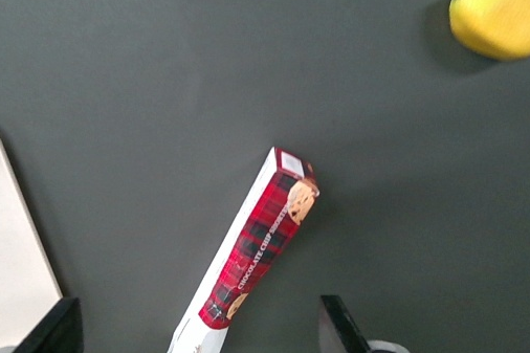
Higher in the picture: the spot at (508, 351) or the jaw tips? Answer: The jaw tips.
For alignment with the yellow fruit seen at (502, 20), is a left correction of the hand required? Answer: Nope.
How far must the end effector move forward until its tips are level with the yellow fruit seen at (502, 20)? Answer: 7.3 inches.
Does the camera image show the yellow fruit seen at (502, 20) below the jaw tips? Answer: Nope.
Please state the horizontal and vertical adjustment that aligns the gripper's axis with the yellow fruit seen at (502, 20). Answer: Right by 9.2 inches / up by 5.6 inches.
